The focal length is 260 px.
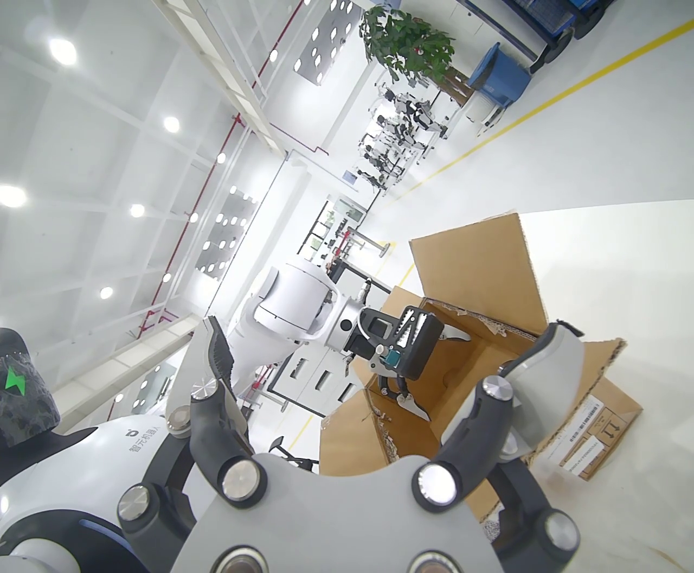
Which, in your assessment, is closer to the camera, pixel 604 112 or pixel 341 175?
pixel 604 112

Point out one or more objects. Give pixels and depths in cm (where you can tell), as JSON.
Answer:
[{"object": "box", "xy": [477, 262]}, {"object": "table", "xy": [623, 262], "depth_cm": 37.0}]

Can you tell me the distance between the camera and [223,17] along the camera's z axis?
2727 mm

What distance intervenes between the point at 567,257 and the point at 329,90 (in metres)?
5.342

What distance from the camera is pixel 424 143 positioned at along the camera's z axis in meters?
4.505

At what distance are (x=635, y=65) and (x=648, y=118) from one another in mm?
538

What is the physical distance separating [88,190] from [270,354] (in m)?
3.557

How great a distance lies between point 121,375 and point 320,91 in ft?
18.230

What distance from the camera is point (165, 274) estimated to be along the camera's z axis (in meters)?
4.335

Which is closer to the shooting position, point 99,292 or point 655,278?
point 655,278

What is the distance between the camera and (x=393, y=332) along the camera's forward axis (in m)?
0.265

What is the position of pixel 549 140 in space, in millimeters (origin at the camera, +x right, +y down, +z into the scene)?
(1352, -909, 1876)

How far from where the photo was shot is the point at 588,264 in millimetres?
425

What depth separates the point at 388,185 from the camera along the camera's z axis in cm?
500.0

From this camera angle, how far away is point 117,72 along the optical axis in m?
2.241

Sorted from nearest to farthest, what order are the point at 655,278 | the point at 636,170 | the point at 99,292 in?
1. the point at 655,278
2. the point at 636,170
3. the point at 99,292

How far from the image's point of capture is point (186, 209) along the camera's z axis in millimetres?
4081

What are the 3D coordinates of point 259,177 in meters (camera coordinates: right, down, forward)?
(-1.818, -1.708, 4.884)
